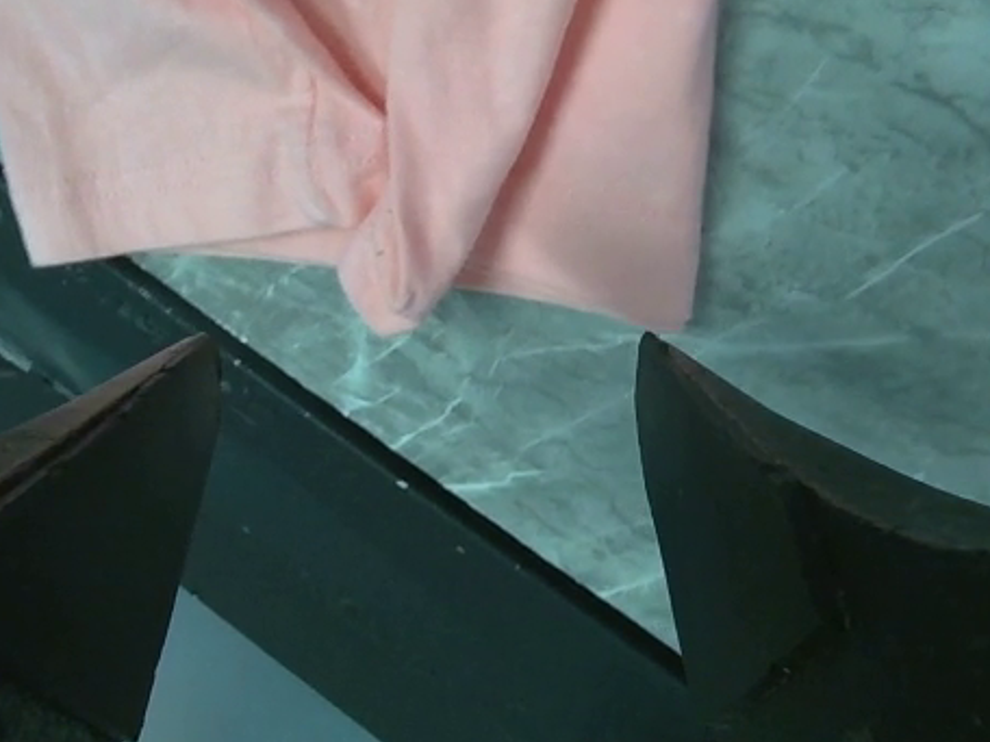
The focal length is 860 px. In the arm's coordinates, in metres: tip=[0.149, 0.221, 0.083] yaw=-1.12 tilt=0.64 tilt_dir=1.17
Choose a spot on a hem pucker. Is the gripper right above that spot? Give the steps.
Hem pucker: at (387, 267)
Spot straight below the gripper: (554, 230)
Offset right in the picture ≈ -0.034 m
Offset up in the picture ≈ -0.009 m
Picture right, in the arm's axes = (cos(yaw), sin(yaw)) = (cos(-1.12), sin(-1.12)) = (0.436, -0.900)
Picture up, in the arm's axes = (-sin(yaw), cos(yaw)) = (0.900, 0.436)
Move = offset right × picture right + offset up × picture up = -0.034 × (0.436, -0.900) + (-0.009) × (0.900, 0.436) = (-0.023, 0.027) m
Goal = tip + move = (0.149, 0.221) + (-0.023, 0.027) = (0.126, 0.248) m
Distance to move = √((-0.023)² + 0.027²) = 0.035 m
Lined up (within 0.02 m)? 0.035 ≥ 0.02, so no
